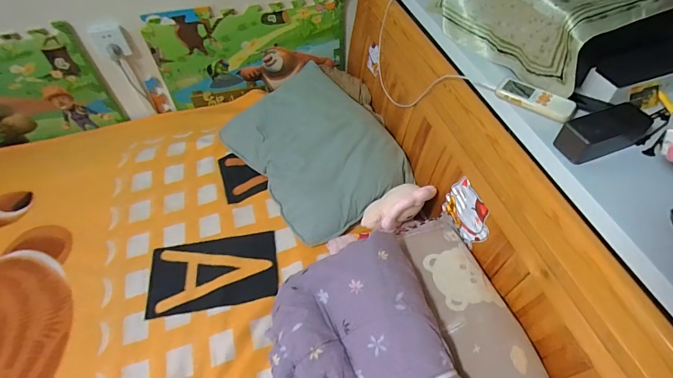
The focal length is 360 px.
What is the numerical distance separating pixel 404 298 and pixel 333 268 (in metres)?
0.164

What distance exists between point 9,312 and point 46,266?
0.383ft

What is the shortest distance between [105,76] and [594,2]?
1273 mm

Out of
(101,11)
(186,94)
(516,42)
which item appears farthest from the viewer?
(186,94)

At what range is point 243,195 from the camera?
108.2 centimetres

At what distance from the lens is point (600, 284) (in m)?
0.496

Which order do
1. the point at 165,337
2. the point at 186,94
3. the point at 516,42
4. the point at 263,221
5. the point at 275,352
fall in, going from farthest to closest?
the point at 186,94, the point at 263,221, the point at 165,337, the point at 275,352, the point at 516,42

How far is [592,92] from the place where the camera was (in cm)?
64.2

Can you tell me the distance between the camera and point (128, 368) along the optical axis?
78.7cm

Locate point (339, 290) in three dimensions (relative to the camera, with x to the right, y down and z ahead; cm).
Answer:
(0.7, 20.6, 73.9)

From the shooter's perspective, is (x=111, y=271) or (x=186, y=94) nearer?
(x=111, y=271)

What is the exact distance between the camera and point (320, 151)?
1007mm

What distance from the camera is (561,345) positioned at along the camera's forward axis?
0.604 meters

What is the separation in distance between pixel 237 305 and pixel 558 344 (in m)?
0.655

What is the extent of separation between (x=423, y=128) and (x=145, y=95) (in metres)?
0.938

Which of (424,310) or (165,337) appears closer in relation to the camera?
(424,310)

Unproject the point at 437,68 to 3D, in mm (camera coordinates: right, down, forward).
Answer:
(230, -273, 810)

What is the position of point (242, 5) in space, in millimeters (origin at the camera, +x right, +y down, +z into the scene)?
(-288, -562, 1106)

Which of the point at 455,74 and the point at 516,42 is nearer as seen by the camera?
the point at 516,42

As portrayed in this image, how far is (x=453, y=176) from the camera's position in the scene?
2.741 feet

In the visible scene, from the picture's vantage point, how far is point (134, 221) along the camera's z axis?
0.979 meters

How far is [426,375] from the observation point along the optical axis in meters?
0.600

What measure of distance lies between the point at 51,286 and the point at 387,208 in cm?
82.9
